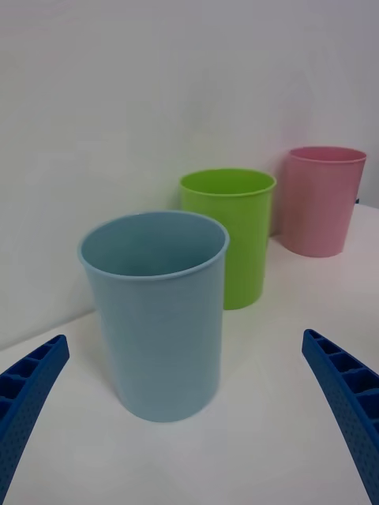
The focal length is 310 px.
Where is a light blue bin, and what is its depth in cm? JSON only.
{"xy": [156, 316], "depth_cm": 29.9}
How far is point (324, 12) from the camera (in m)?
0.62
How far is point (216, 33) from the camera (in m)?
0.51
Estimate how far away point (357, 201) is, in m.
1.02
